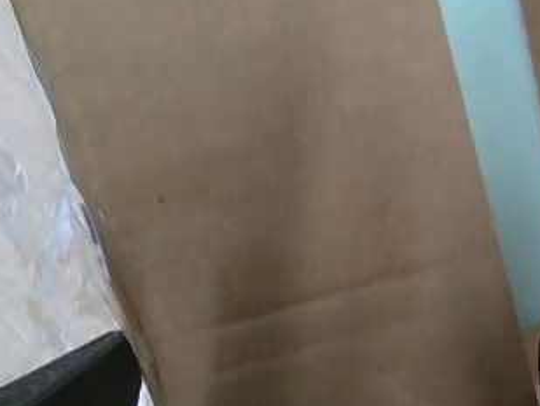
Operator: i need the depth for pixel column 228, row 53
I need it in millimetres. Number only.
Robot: 112
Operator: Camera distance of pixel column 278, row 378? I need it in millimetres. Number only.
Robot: 118
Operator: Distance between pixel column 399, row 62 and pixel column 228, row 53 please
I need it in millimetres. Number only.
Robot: 27
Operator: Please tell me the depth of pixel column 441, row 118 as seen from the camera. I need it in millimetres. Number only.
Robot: 110
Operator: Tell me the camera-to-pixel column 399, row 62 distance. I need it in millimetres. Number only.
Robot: 109
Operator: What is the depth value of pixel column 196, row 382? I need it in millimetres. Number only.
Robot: 120
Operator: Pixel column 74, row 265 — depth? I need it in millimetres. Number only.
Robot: 203
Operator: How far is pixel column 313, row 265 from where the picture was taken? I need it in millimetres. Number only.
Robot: 115
